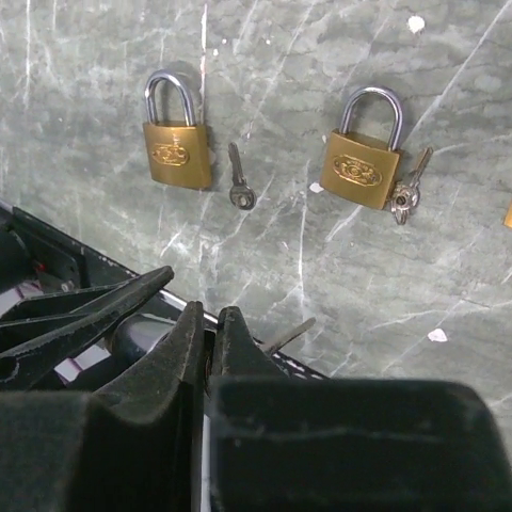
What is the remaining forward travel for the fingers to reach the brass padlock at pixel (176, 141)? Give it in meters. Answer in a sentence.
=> For the fingertips to be even with the brass padlock at pixel (176, 141), the arm must advance 0.160 meters.
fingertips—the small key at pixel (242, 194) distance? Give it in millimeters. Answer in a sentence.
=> The Euclidean distance from the gripper fingertips to the small key at pixel (242, 194) is 159 millimeters.
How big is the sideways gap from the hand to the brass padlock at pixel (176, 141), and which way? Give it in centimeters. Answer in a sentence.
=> The sideways correction needed to align the end effector with the brass padlock at pixel (176, 141) is 3.3 centimeters left.
